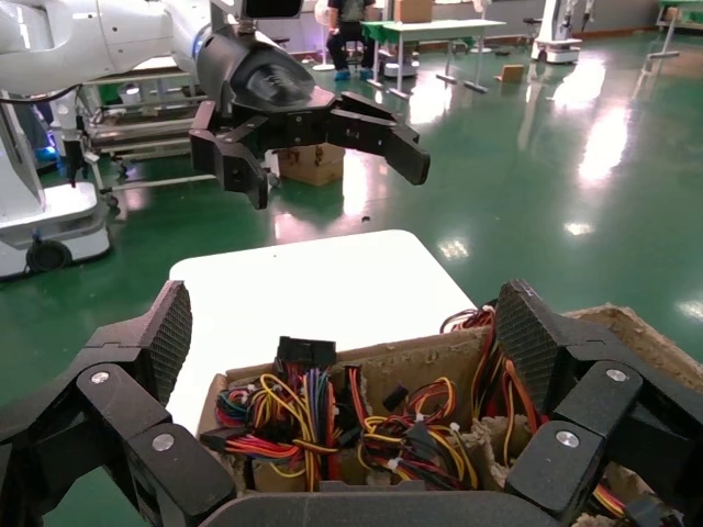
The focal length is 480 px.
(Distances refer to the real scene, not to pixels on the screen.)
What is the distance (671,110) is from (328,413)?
15.248 feet

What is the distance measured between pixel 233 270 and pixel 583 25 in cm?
729.0

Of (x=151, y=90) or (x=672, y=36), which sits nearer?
(x=151, y=90)

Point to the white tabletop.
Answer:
[314, 286]

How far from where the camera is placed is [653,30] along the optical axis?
6796mm

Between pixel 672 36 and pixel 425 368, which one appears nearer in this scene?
pixel 425 368

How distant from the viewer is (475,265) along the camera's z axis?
217.3 centimetres

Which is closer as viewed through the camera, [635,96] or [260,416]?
[260,416]

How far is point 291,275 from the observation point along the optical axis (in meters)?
1.006

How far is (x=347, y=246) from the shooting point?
1104 millimetres

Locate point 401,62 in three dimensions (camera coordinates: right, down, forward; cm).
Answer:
(49.6, -204.6, 493.2)

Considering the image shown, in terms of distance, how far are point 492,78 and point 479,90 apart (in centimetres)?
49.4

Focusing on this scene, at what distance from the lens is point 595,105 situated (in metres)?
4.135

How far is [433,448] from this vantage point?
1.097ft

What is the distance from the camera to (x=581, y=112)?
3.995m

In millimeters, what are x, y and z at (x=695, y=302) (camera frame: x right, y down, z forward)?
(1321, 151, 1951)

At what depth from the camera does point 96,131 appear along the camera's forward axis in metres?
2.759

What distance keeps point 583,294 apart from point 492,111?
2.496 m
